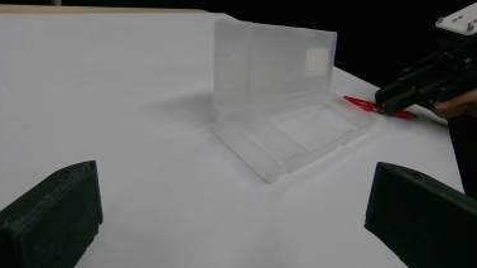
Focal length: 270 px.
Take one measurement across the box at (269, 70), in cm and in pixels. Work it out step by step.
Physical span ≈ 13.7 cm
Edge pixels: (247, 22), (311, 161)
Apparent span = √((311 − 247)² + (161 − 22)²) = 153 px
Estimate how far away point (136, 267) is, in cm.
14.0
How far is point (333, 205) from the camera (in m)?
0.22
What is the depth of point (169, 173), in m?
0.20
